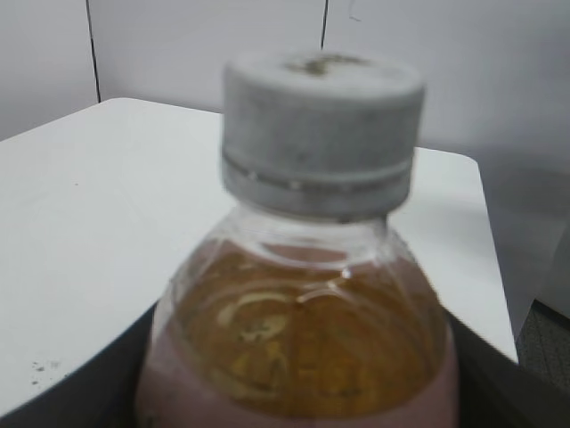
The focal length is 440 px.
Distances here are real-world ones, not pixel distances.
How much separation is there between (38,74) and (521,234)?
2.468 feet

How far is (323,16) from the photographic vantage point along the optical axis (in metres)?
0.59

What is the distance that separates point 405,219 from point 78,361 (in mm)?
314

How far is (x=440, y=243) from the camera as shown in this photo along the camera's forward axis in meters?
0.41

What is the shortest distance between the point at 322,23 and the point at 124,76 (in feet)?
1.17

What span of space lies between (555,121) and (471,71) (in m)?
0.12

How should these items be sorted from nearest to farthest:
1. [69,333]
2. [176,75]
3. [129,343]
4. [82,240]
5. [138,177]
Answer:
[129,343] < [69,333] < [82,240] < [138,177] < [176,75]

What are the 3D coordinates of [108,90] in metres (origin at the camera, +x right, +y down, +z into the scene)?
(-0.308, -0.190, 0.770)

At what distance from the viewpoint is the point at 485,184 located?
2.041ft

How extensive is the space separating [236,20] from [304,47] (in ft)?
0.35

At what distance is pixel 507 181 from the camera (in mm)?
610

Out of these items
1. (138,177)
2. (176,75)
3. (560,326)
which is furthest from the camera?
(560,326)

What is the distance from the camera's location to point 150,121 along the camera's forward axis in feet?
2.13

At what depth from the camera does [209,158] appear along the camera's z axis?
0.55 m

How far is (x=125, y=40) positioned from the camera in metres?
0.71

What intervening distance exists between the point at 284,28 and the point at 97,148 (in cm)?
30.0

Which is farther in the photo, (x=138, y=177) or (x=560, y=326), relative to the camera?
(x=560, y=326)

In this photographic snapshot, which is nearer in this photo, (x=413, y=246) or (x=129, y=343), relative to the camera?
(x=129, y=343)

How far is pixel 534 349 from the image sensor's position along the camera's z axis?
1111mm

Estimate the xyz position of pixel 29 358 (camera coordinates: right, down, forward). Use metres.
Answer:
(-0.157, 0.098, 0.272)

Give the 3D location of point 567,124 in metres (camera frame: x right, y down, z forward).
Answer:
(0.353, -0.094, 0.553)

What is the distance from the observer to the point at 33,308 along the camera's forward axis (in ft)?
1.01

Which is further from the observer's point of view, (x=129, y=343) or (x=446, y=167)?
(x=446, y=167)
